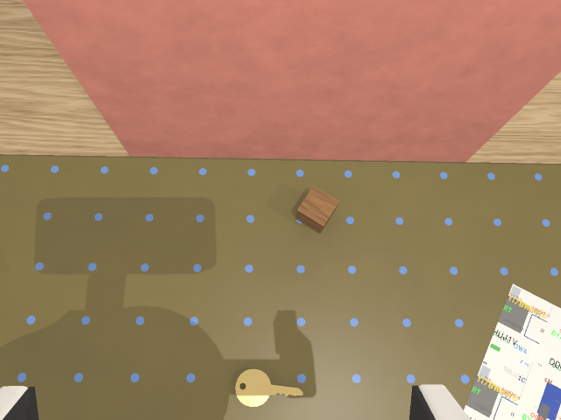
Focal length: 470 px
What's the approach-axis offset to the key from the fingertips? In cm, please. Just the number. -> 15.2
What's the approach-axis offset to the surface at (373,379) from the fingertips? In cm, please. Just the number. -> 15.8
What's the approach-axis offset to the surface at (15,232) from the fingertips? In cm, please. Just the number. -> 20.8
